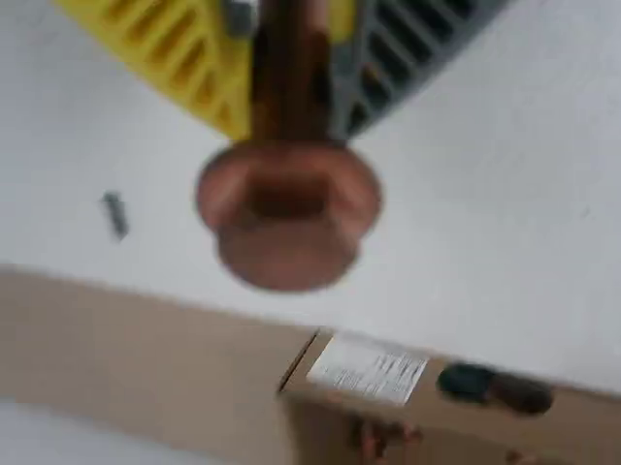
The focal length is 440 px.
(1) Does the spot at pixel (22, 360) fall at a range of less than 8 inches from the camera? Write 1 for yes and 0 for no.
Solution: 0
